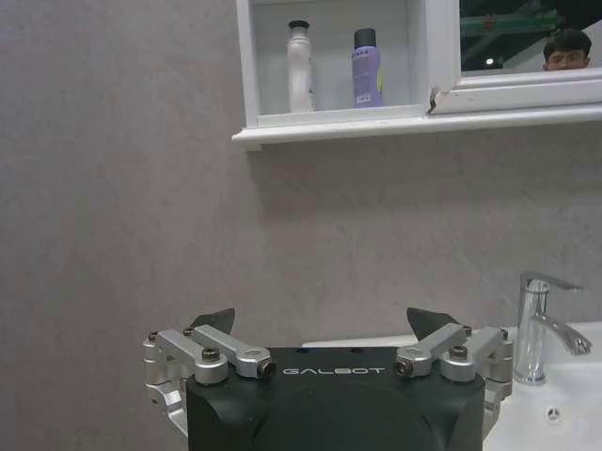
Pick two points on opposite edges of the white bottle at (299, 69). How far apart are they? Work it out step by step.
True size: about 13.9 cm
Edges: (298, 20), (301, 111)
Apparent size = sqrt((301 - 298)^2 + (111 - 20)^2) = 91 px
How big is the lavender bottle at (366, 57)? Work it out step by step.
True size: about 11.9 cm
Edges: (365, 28), (368, 106)
Apparent size = sqrt((368 - 365)^2 + (106 - 28)^2) = 78 px
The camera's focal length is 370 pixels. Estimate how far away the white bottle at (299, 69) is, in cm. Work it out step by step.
Depth = focal length * true size / apparent size = 370 * 13.9 / 91 = 56.5 cm
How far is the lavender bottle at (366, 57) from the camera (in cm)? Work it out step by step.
Depth = focal length * true size / apparent size = 370 * 11.9 / 78 = 56.4 cm
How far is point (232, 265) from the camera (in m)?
0.68
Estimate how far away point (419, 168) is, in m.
0.66
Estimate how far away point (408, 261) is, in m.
0.68
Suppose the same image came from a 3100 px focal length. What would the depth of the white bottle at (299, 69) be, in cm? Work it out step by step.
Depth = focal length * true size / apparent size = 3100 * 13.9 / 91 = 473.5 cm
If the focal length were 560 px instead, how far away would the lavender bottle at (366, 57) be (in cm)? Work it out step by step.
Depth = focal length * true size / apparent size = 560 * 11.9 / 78 = 85.4 cm
